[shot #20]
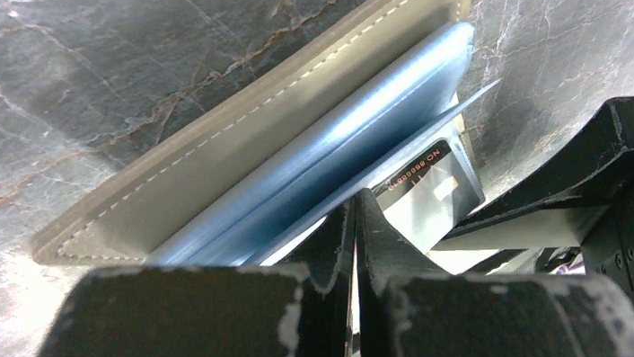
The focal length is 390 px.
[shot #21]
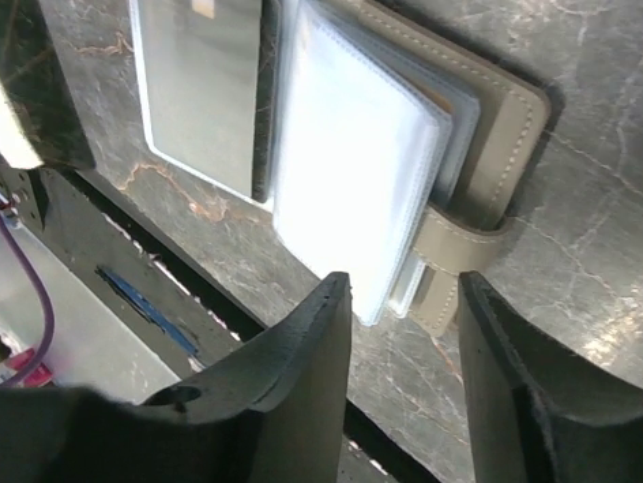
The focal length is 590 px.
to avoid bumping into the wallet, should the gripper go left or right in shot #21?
left
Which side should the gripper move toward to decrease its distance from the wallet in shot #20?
left
